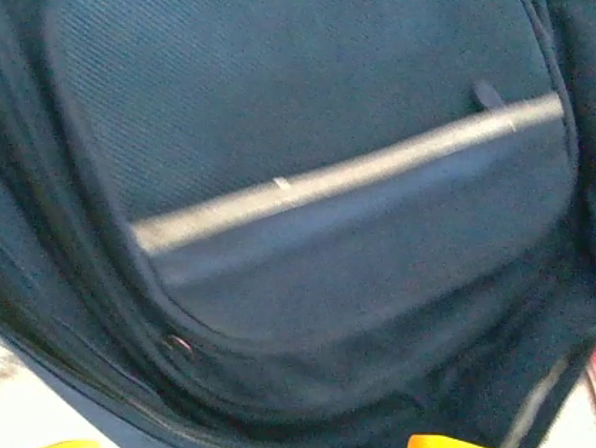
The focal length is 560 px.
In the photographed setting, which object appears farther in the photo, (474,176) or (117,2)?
(474,176)

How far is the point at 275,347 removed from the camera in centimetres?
19.3

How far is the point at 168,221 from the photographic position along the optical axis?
182mm

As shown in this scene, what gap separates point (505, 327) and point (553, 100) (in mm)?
122

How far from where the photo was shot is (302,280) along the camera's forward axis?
20.5 cm

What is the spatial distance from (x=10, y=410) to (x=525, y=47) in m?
0.293

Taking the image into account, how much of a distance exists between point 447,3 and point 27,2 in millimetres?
192

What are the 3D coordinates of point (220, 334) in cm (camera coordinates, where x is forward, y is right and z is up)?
(18.3, -2.6, -3.7)

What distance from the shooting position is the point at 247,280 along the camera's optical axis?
0.192 meters

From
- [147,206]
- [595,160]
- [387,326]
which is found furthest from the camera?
[595,160]

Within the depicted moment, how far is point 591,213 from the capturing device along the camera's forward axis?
29.1 centimetres

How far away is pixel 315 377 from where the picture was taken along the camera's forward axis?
0.673 ft

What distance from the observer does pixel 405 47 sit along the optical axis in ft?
0.830

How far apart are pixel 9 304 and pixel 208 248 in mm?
65

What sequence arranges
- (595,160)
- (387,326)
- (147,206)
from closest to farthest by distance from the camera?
(147,206)
(387,326)
(595,160)

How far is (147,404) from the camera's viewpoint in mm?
161

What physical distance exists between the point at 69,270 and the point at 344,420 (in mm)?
118

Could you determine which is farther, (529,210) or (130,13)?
(529,210)

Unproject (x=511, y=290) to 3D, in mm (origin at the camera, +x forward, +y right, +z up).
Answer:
(259, 95, -30)

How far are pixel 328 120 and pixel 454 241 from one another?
0.075m

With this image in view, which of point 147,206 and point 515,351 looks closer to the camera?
point 147,206

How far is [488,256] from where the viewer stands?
0.823 ft

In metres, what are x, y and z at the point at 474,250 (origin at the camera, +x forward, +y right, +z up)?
(0.248, 0.075, -0.012)
